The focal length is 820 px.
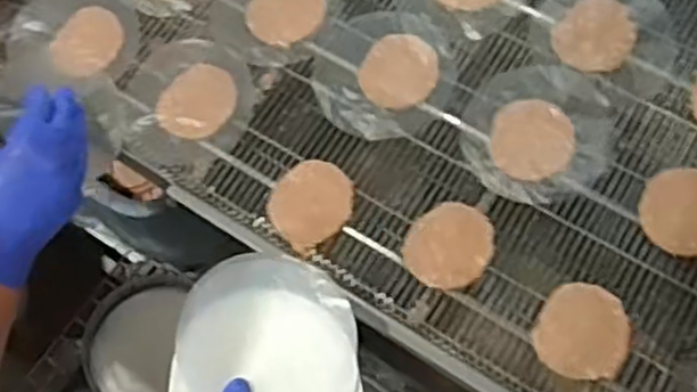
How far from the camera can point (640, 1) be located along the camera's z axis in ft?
2.401

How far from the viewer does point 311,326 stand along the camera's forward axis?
22.47 inches

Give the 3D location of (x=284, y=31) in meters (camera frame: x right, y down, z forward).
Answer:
(-0.058, -0.149, 0.738)

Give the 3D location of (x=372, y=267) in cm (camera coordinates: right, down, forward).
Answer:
(1.9, 5.6, 66.4)

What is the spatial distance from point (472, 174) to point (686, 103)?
18.7 centimetres

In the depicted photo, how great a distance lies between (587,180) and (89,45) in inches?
17.83

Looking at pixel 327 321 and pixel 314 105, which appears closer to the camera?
pixel 327 321

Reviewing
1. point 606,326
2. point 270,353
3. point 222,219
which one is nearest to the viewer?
point 270,353

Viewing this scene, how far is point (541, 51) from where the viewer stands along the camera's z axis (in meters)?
0.721

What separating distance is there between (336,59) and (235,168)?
0.432 ft

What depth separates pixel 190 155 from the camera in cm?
70.3

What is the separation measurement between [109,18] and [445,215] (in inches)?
14.17

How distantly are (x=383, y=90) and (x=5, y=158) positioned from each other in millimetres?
313

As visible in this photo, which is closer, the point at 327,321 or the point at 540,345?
the point at 327,321

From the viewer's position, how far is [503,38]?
729mm

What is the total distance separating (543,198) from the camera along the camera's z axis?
67.5cm

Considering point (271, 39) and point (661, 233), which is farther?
point (271, 39)

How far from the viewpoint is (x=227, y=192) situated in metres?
0.704

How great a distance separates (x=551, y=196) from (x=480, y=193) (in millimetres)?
57

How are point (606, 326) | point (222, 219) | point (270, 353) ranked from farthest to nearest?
point (222, 219), point (606, 326), point (270, 353)

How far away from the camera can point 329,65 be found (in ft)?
2.380

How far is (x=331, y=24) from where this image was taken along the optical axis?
74.0cm

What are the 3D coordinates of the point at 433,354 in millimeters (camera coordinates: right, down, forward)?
(64, 121, 641)
